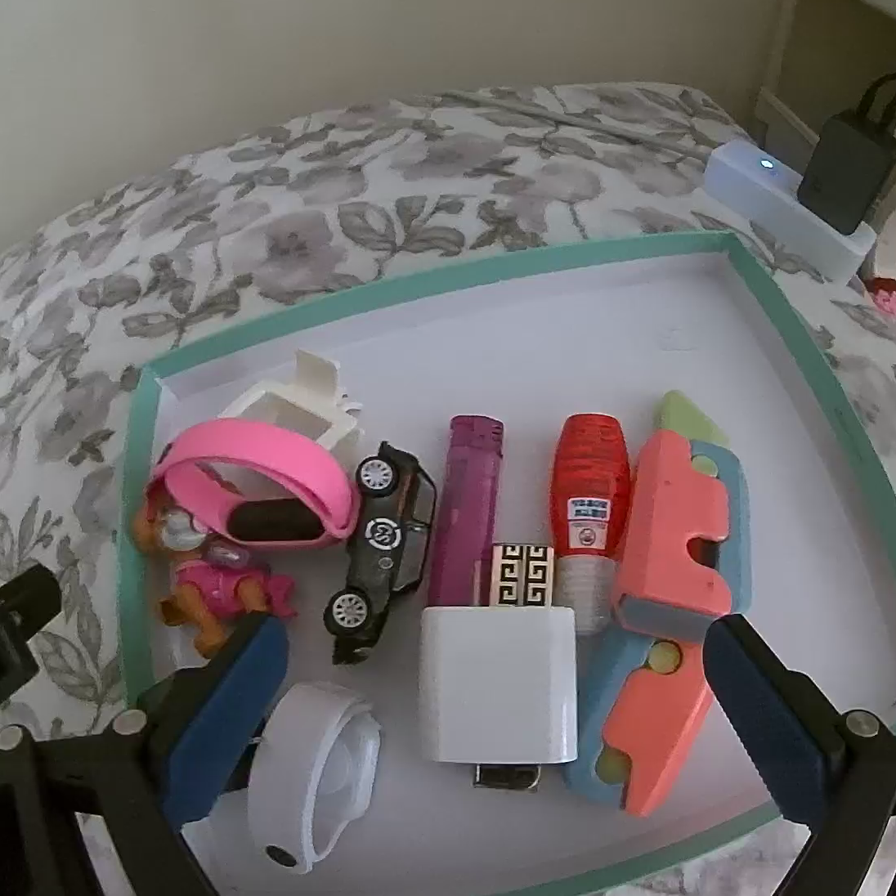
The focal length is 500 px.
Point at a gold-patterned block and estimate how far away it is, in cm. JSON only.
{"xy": [522, 575], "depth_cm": 15.7}
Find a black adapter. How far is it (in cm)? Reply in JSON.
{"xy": [849, 171], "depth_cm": 18.2}
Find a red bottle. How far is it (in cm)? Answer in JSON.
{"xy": [588, 498], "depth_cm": 16.3}
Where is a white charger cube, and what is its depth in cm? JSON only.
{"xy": [498, 682], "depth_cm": 11.8}
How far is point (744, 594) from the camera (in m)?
0.129
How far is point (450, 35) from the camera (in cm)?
31.9
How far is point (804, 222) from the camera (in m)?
0.228
